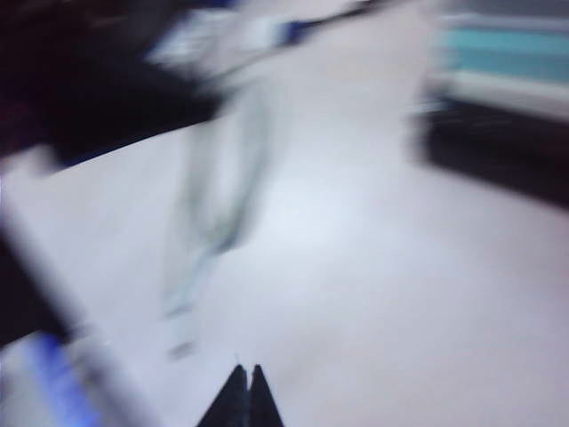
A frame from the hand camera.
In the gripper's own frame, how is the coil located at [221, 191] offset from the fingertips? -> left 7.6 centimeters / down 13.9 centimeters / forward 34.1 centimeters
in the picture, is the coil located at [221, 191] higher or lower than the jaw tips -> higher
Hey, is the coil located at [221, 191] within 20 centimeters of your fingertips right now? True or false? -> false
